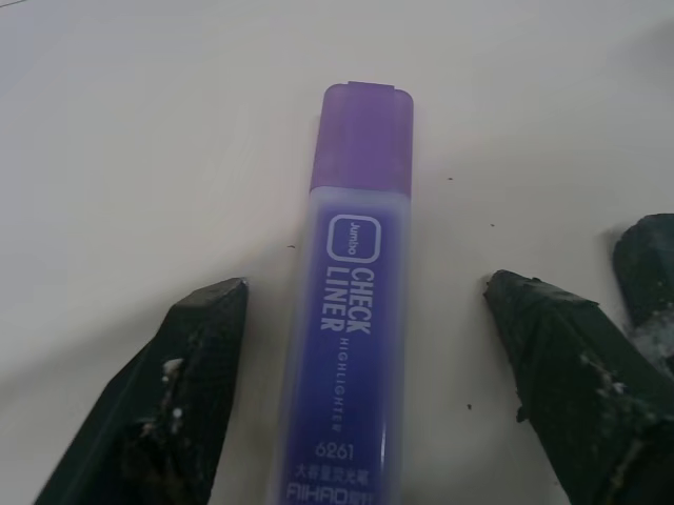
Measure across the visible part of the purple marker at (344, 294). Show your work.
Actual size ≈ 2.3 cm
Opposite edges: (301, 293), (404, 297)
Size in pixels = √((404 − 301)² + (297 − 293)²) = 103 px
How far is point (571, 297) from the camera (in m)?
0.076
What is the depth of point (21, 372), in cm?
10.1
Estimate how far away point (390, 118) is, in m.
0.111
